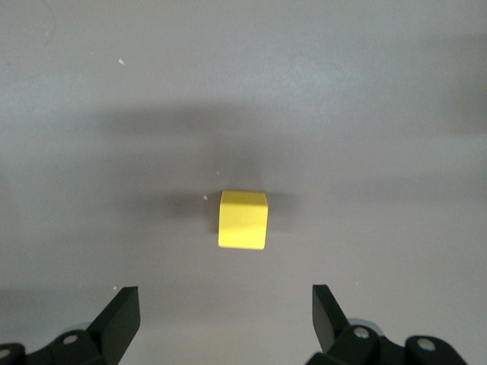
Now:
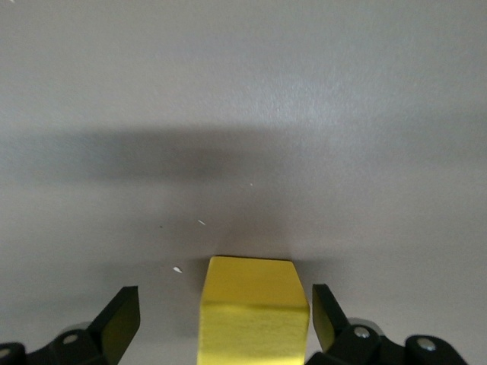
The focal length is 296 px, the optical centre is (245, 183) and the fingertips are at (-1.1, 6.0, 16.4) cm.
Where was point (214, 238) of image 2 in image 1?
[224, 178]
